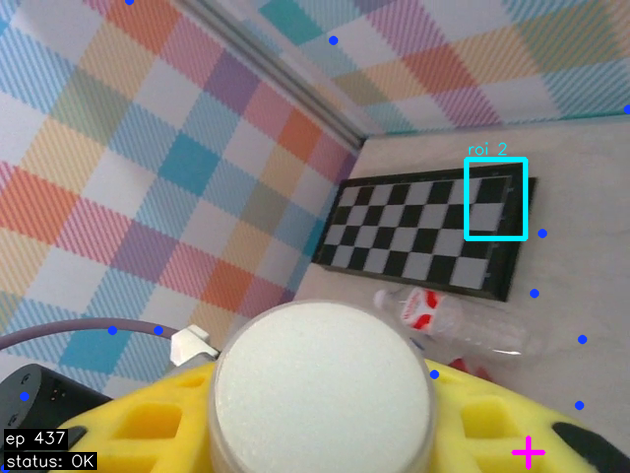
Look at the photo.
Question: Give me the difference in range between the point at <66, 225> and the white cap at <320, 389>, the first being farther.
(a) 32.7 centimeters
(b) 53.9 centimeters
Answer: (b)

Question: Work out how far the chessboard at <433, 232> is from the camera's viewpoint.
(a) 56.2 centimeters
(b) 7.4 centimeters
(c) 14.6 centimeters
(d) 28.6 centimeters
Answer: (a)

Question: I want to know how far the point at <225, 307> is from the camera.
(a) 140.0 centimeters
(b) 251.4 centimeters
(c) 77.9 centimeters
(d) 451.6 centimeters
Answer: (c)

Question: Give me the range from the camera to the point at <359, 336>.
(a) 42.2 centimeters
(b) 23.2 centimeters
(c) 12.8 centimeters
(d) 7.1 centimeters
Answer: (d)

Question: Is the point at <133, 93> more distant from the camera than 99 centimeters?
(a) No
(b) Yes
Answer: (a)

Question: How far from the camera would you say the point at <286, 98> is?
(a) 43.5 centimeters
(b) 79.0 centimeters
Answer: (b)

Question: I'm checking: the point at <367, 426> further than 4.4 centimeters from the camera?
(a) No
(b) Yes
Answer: (b)

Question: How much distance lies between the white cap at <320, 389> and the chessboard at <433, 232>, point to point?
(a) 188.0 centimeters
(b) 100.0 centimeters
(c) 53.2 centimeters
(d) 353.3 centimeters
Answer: (c)

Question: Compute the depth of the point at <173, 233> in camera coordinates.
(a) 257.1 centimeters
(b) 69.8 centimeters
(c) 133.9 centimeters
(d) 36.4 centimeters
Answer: (b)

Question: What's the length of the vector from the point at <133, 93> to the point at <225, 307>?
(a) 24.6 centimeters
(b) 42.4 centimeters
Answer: (b)

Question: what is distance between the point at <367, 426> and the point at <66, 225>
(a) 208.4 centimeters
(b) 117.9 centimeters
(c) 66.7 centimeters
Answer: (c)

